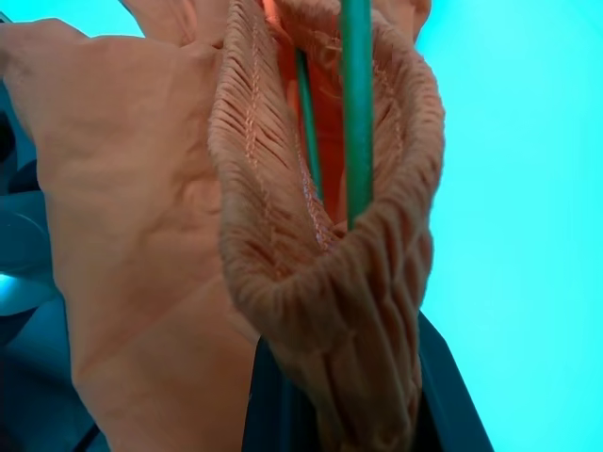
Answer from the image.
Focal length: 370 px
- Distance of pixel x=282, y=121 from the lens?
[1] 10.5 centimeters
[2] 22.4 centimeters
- 1
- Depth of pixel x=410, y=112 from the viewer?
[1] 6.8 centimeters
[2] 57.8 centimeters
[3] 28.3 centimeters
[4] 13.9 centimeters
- 1
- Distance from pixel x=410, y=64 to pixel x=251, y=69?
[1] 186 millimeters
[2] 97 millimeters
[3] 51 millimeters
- 3
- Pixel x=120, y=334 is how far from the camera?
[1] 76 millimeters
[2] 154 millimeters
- 2
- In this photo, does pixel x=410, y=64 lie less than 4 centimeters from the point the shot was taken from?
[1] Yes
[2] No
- 2
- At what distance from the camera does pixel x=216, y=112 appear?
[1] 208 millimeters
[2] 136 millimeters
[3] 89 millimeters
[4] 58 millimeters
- 3
